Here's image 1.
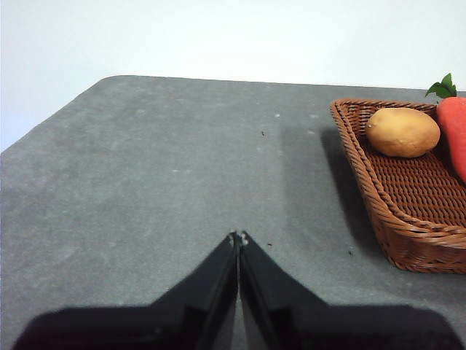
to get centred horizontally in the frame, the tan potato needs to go left.
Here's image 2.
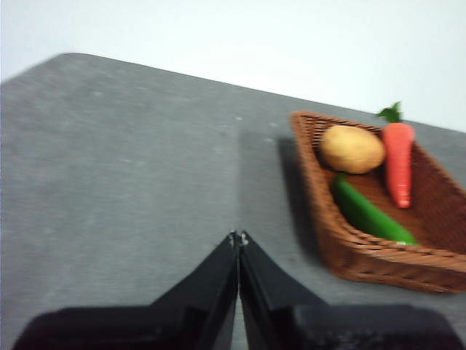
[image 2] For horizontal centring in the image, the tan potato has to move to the left.
